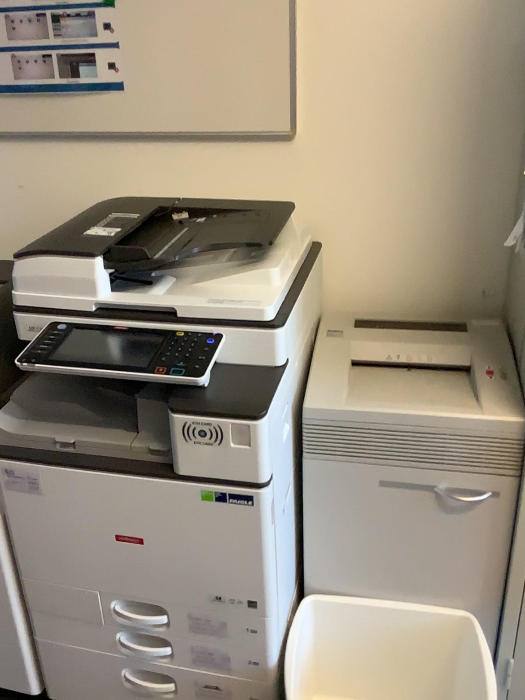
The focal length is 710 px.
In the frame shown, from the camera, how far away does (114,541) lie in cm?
147

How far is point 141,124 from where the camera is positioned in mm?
1753

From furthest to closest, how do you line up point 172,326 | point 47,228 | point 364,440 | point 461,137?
point 47,228 > point 461,137 > point 364,440 > point 172,326

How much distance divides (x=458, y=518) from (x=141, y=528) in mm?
665

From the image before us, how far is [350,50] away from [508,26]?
1.10 ft

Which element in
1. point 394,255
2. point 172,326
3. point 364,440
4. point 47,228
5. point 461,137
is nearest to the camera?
point 172,326

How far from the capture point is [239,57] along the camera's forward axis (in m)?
1.64

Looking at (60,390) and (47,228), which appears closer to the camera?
(60,390)

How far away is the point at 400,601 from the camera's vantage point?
1662mm

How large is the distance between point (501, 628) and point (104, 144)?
149 centimetres

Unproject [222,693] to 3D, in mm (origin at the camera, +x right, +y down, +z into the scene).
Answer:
(-89, 760, 1607)

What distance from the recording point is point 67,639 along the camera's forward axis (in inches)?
65.2

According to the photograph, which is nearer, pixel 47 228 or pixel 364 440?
pixel 364 440

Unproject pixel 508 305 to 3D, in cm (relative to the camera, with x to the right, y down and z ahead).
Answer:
(59, -11, 173)

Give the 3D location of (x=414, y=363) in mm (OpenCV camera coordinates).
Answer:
(336, 29, 1599)

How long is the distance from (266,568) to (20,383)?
2.17ft

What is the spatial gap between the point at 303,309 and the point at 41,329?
0.54 m

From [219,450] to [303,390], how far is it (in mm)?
301

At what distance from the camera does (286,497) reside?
1603 millimetres

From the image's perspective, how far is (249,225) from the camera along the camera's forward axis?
68.2 inches

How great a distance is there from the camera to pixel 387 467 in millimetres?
1515

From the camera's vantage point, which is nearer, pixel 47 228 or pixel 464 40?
pixel 464 40

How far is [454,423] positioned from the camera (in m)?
1.43
